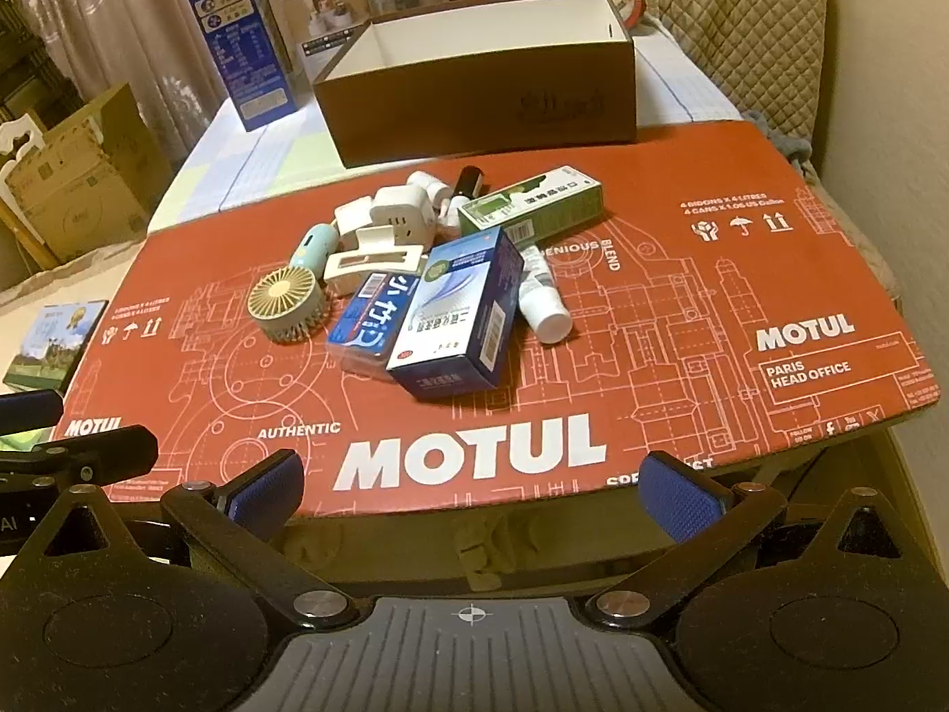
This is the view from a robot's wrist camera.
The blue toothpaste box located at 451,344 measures 73 millimetres across.
